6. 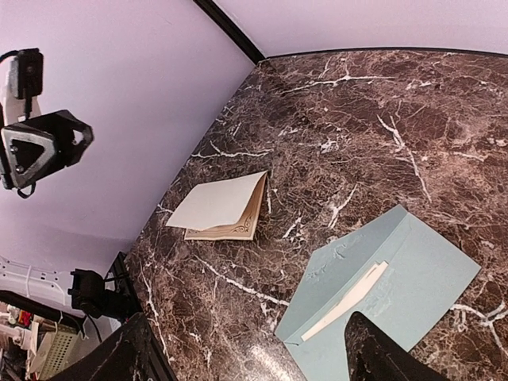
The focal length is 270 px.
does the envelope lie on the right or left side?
right

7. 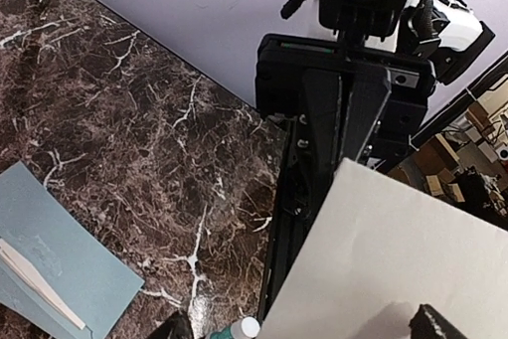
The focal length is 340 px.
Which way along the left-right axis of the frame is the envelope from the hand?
left

